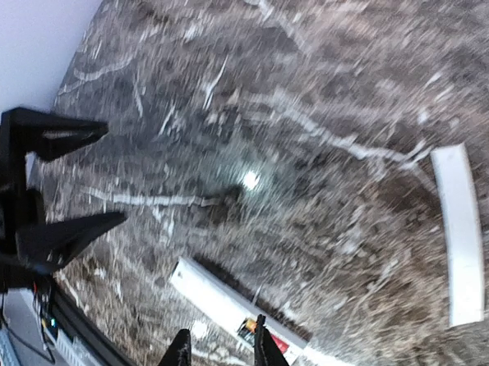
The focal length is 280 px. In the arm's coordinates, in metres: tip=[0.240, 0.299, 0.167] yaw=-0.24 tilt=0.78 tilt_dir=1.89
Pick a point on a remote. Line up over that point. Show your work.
Remote: pixel (217, 297)
Going straight down, the gripper lands at: (309, 286)
Gap right in the image ≈ -0.081 m
Gap up in the image ≈ -0.010 m
Image right, in the arm's axes = (cos(yaw), sin(yaw)) = (cos(-0.24), sin(-0.24)) = (0.971, -0.238)
Image up, in the arm's axes = (-sin(yaw), cos(yaw)) = (0.238, 0.971)
Move = gap right × image right + gap up × image up = -0.081 × (0.971, -0.238) + (-0.010) × (0.238, 0.971) = (-0.081, 0.010) m
Target = tip + move = (0.240, 0.299) + (-0.081, 0.010) = (0.159, 0.309) m
Length of the move = √((-0.081)² + 0.010²) = 0.082 m
Lined up before the move (within 0.02 m)? 0.082 ≥ 0.02, so no
